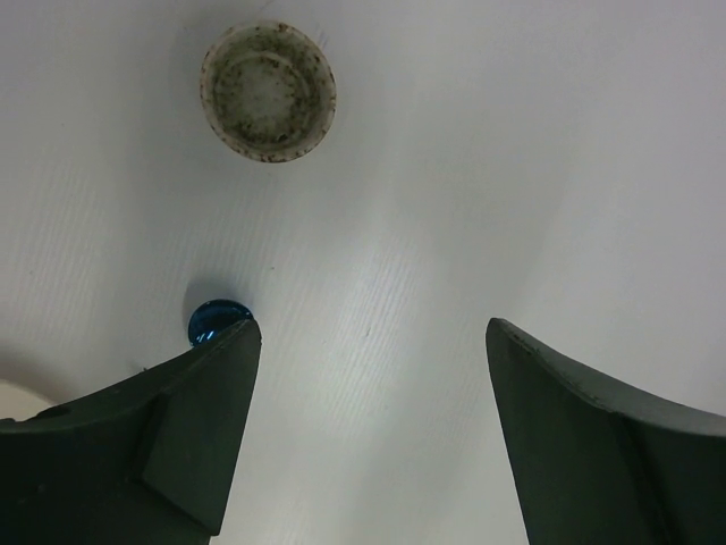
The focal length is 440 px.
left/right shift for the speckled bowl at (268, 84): 2.5 in to the left.
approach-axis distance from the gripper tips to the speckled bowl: 6.9 in.
